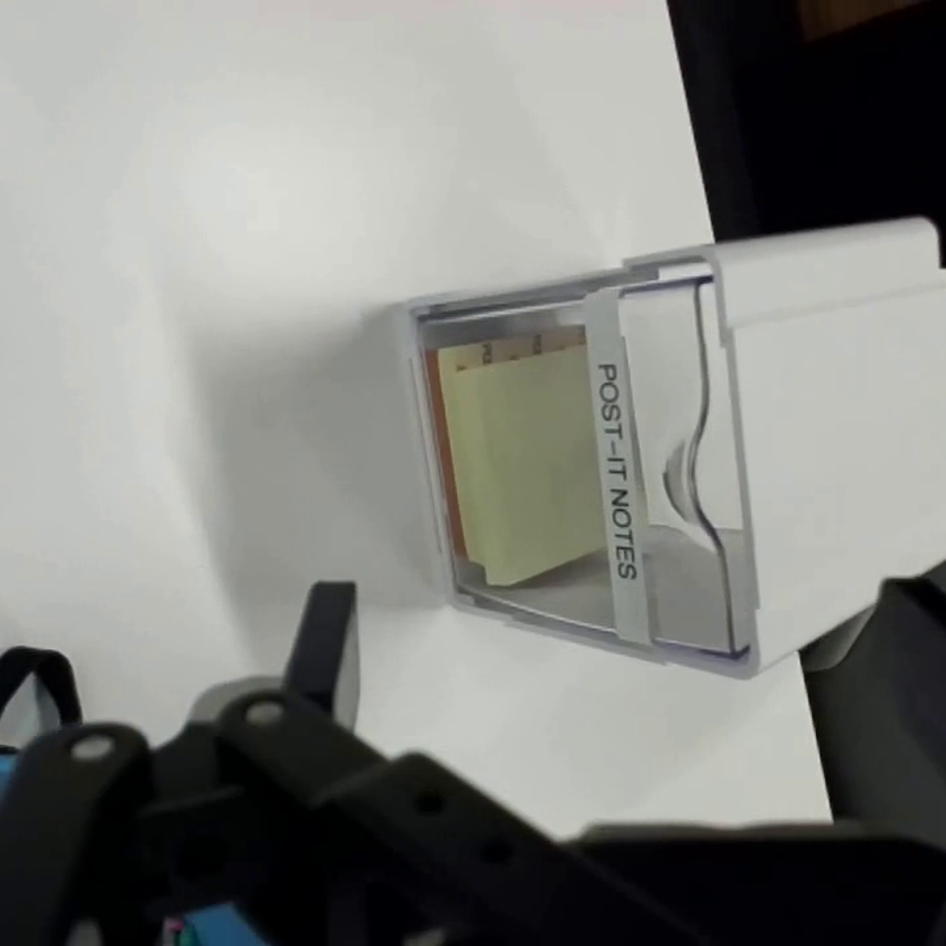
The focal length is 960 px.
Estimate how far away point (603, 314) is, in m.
0.263
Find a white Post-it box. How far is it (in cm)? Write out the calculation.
Pixel: (702, 471)
Edge pixels: (665, 252), (739, 674)
Size in pixels = sqrt((739 - 665)**2 + (674 - 252)**2) = 428 px
True size ~ 11.5 cm
Distance = focal length * true size / size in pixels = 960 * 11.5 / 428 = 25.8 cm
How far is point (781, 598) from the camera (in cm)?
25.9
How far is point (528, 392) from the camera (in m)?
0.329
